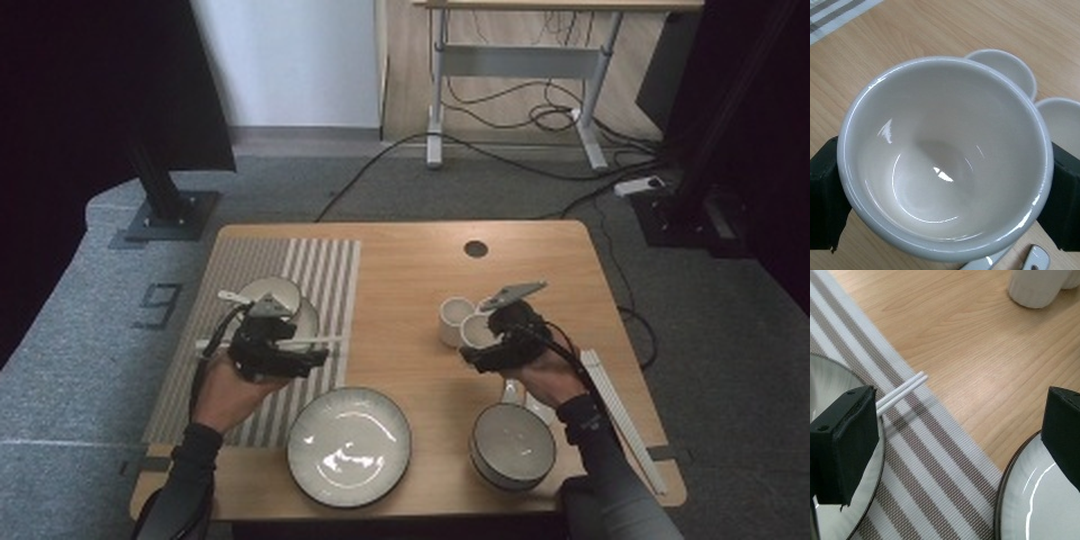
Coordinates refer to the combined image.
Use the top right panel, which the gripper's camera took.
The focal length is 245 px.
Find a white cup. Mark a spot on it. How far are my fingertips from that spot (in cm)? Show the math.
Where the fingertips would meet: pixel (933, 153), depth: about 11.2 cm
White cup: pixel (946, 152), depth: about 9.7 cm
Ahead = object depth - fingertip depth = 9.7 - 11.2 = -1.5 cm
Right of the fingertips: about 0.4 cm
Down from the fingertips: about -0.1 cm
Straight-line distance = sqrt(ahead^2 + right^2 + down^2) = sqrt((-1.5)^2 + 0.4^2 + (-0.1)^2) = 1.6 cm
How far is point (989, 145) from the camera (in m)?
0.088
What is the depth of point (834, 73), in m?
0.262
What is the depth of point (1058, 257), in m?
0.198
